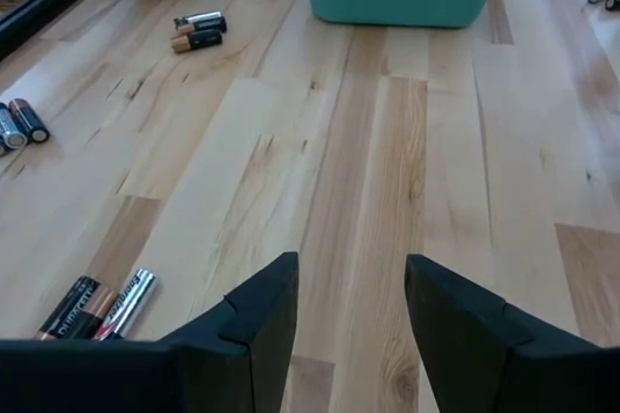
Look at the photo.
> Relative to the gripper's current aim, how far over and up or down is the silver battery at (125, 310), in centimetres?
left: 11.5, down: 6.4
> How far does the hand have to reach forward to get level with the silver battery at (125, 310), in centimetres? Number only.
7.1
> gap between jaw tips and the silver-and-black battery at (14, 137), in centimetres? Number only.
30.2
